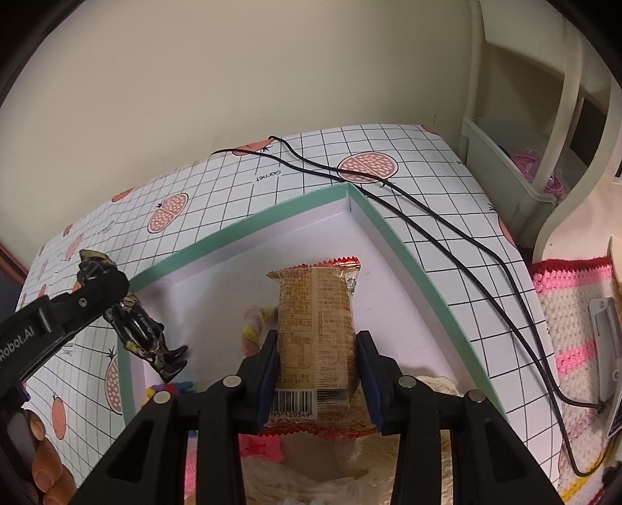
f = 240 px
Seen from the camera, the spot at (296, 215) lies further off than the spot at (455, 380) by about 7.2 centimeters.
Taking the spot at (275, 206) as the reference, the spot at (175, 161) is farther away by 17.6 centimeters.
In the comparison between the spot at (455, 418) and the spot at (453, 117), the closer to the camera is the spot at (455, 418).
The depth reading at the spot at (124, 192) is 34.2 centimeters.
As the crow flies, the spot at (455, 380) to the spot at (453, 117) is 41.3 centimeters.
